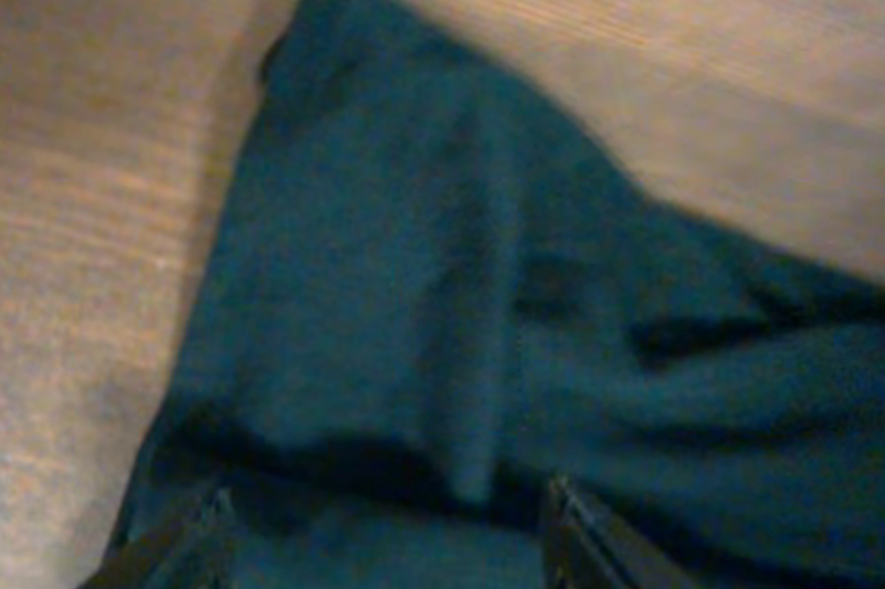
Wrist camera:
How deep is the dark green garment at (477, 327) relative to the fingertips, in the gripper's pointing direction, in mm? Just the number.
82
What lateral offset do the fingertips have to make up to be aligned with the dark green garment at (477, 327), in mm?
right: 24
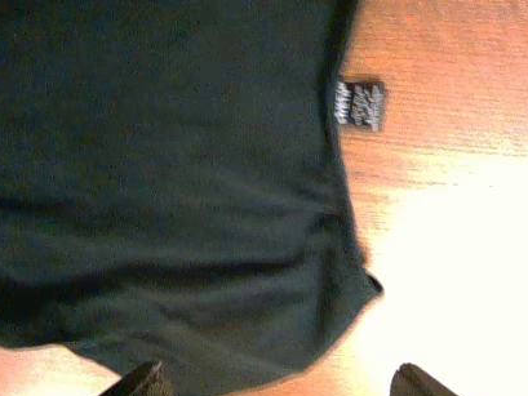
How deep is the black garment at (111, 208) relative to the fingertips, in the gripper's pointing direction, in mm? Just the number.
139
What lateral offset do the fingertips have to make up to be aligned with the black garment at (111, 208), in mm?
left: 92
